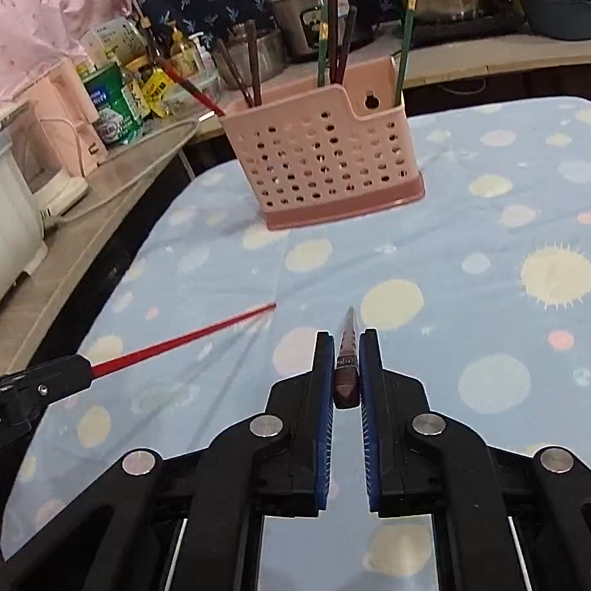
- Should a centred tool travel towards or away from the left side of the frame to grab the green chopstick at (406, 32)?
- Away from
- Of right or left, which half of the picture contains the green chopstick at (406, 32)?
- Right
